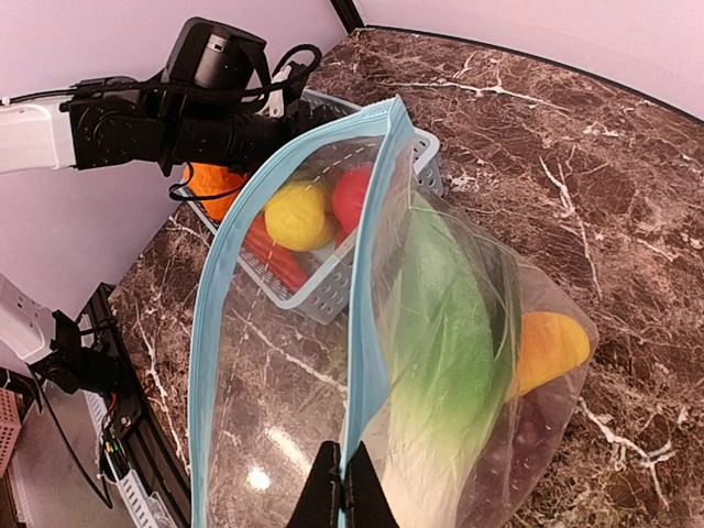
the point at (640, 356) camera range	9.6 inches.
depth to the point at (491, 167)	15.2 inches.
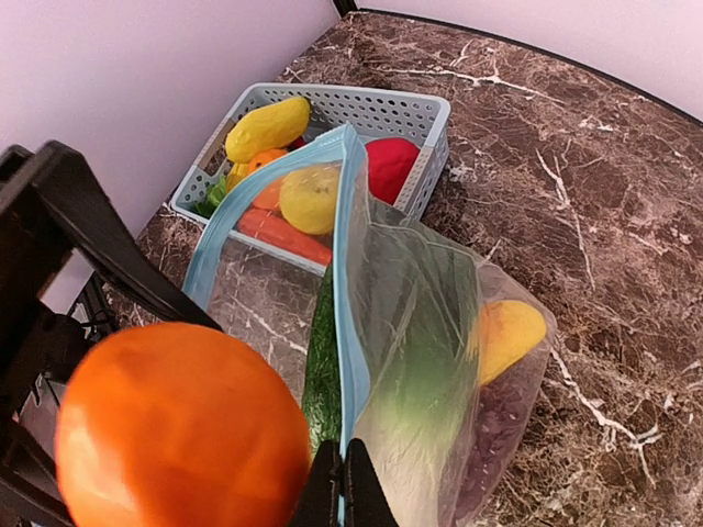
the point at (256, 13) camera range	21.8 inches.
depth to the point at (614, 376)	10.3 inches.
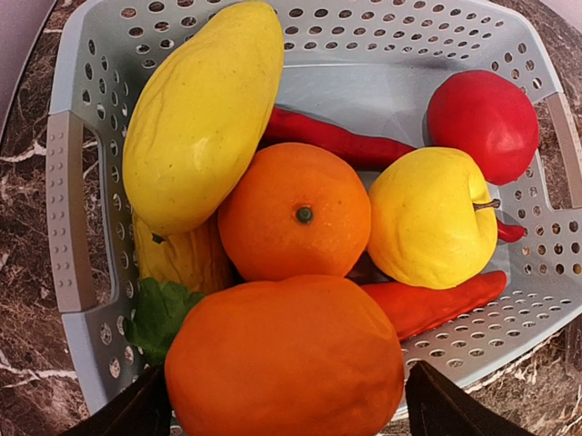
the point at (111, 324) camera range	4.4 inches.
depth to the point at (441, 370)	4.9 inches.
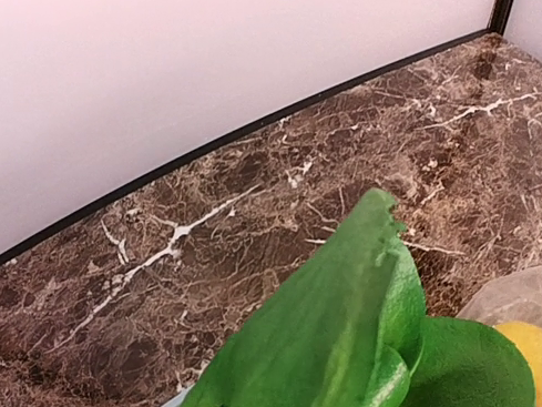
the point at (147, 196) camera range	16.7 inches.
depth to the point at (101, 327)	13.0 inches.
